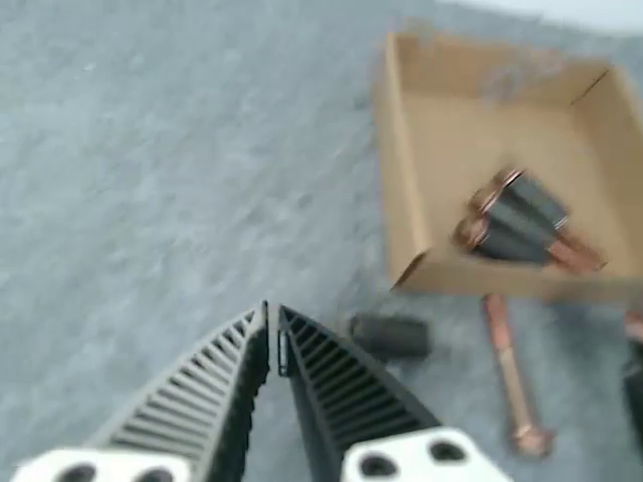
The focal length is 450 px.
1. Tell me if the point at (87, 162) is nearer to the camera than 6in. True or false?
False
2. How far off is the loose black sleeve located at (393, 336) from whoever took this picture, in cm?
Approx. 17.3cm
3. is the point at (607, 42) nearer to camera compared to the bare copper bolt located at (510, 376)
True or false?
False
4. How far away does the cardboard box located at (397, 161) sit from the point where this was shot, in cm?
Approx. 19.9cm
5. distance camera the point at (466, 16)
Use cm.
Approx. 27.8cm
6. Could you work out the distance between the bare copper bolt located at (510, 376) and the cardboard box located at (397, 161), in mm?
Approx. 102mm
